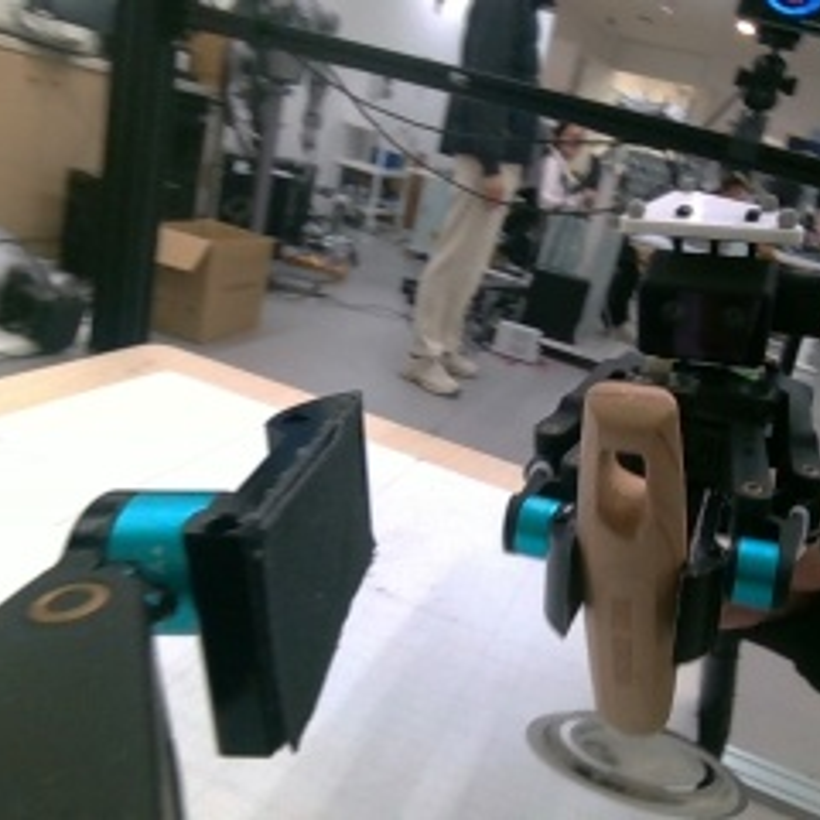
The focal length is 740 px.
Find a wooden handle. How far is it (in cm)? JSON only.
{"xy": [630, 503], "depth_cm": 13.4}
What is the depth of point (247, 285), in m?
2.748
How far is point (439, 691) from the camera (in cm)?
37.5
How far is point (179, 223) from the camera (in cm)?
261.5
